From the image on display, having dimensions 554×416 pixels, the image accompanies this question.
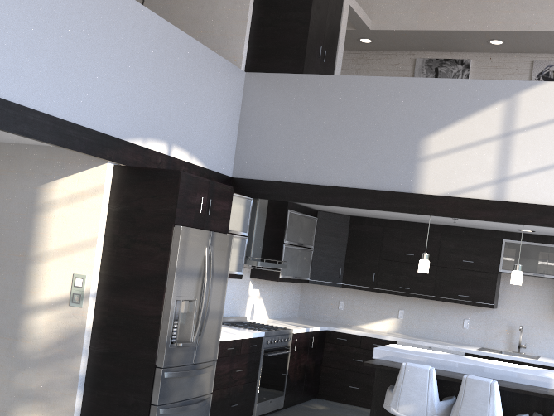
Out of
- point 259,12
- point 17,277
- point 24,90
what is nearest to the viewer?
point 24,90

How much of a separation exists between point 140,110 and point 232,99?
1.56 m

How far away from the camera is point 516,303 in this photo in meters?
8.57

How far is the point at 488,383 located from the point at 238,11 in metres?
4.68

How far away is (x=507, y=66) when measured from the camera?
936 cm

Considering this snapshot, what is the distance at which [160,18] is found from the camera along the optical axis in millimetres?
6329

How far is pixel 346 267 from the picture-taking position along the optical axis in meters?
9.16

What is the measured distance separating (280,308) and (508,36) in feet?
14.1

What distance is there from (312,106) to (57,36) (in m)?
2.86

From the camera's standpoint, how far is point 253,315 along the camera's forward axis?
8.48 m

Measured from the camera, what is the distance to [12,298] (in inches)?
240

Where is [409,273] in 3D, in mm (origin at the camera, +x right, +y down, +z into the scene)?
(1609, 788, 8812)

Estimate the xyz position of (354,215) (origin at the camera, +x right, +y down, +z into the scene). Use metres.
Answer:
(0.97, 0.10, 9.23)

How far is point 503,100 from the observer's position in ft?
21.8

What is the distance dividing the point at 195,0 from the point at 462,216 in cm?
374

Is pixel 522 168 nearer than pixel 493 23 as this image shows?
Yes

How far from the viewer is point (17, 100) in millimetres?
4968

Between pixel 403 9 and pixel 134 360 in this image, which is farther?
pixel 403 9

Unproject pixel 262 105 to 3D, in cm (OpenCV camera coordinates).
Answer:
(-14, -104, 764)

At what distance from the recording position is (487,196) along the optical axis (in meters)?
6.59

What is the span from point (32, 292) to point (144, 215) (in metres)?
1.17

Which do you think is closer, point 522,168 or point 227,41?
point 522,168

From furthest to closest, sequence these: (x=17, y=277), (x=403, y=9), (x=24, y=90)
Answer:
(x=403, y=9), (x=17, y=277), (x=24, y=90)
